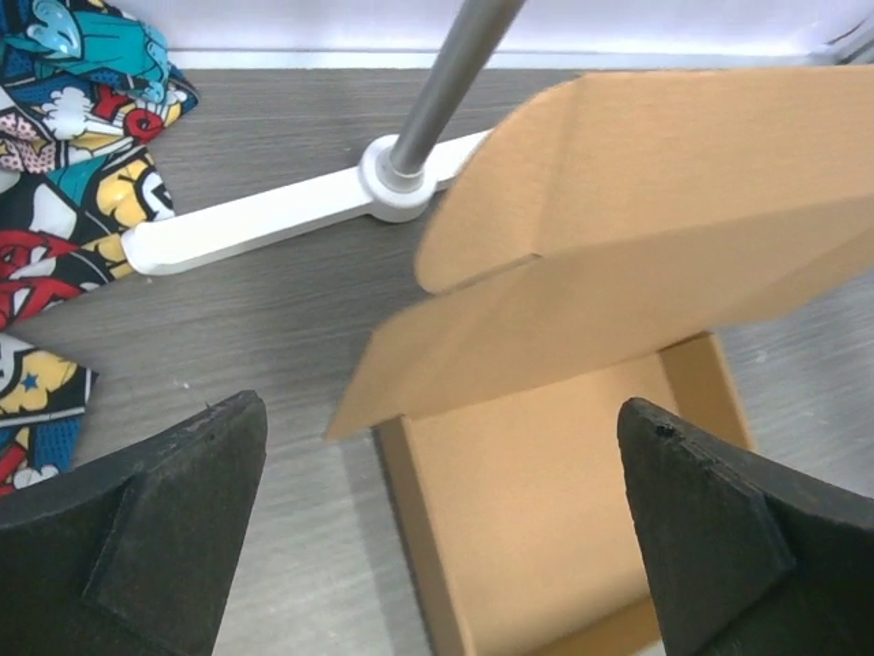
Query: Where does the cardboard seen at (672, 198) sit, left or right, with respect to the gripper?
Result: right
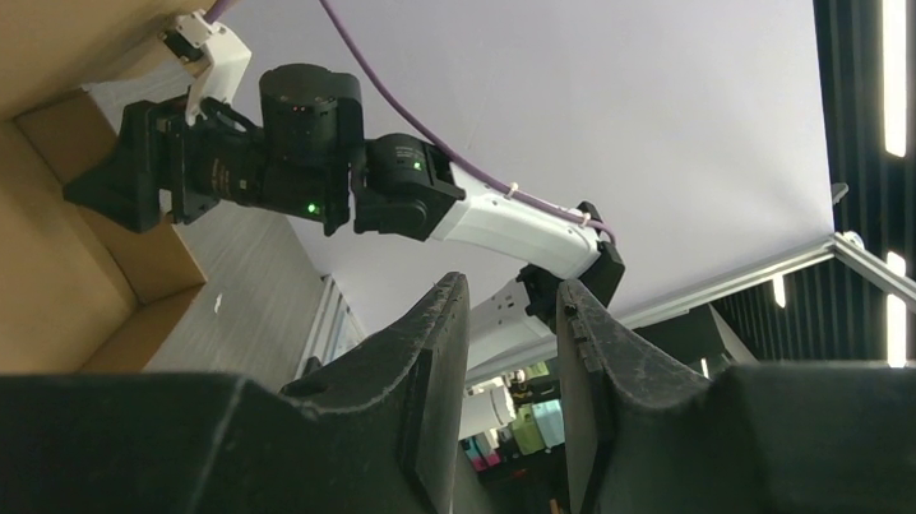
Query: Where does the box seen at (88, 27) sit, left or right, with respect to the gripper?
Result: left
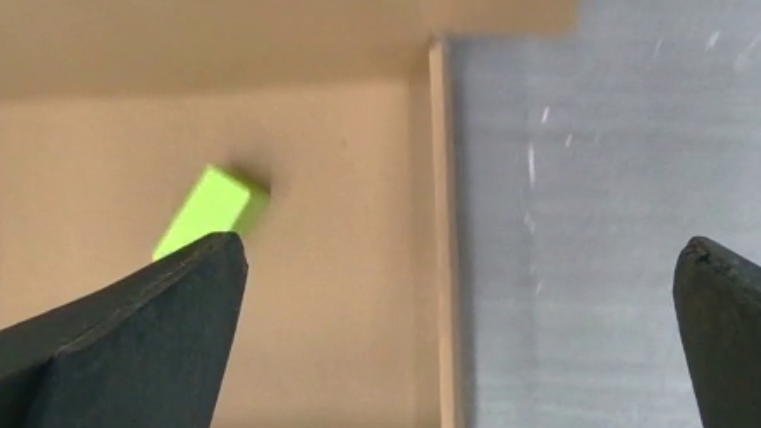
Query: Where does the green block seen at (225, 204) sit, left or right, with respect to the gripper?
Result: left
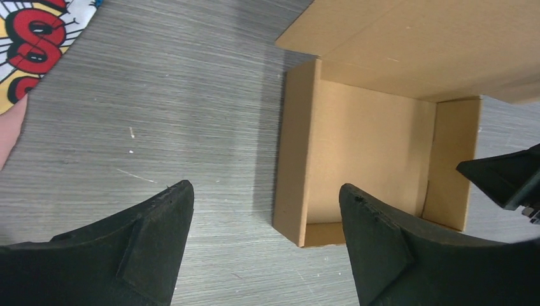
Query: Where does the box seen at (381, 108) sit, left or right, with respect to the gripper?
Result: right
